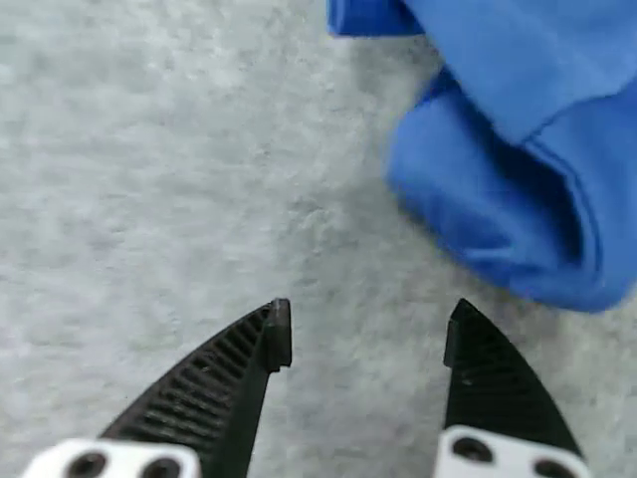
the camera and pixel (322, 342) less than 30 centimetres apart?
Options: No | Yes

Yes

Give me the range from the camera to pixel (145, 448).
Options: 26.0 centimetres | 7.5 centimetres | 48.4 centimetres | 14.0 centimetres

7.5 centimetres

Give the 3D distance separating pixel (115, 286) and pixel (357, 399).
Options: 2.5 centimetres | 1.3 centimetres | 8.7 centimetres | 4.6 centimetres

8.7 centimetres

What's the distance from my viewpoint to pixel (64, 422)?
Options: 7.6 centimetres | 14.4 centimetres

14.4 centimetres

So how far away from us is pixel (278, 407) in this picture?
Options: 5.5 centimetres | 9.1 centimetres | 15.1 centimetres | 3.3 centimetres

15.1 centimetres

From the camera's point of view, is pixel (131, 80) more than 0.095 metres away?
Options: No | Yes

Yes

